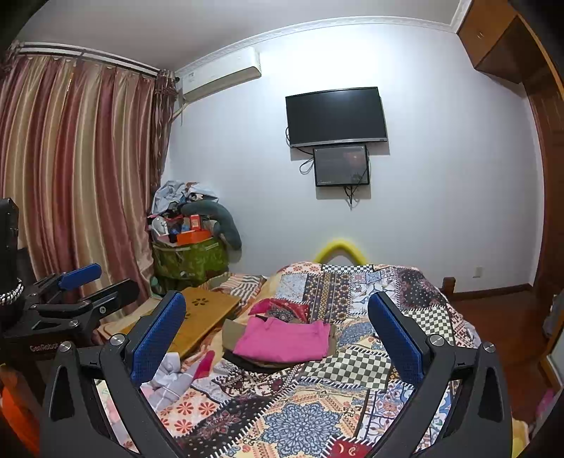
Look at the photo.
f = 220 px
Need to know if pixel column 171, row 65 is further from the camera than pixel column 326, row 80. yes
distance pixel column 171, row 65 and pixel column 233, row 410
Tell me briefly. About 2.82 m, straight-line.
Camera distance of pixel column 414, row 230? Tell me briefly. Around 1.40 m.
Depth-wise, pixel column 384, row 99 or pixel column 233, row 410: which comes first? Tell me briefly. That's pixel column 233, row 410.
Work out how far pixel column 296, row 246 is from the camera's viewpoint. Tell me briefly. Its depth is about 1.77 m.
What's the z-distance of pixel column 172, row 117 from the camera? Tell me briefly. It's 1.97 m away.
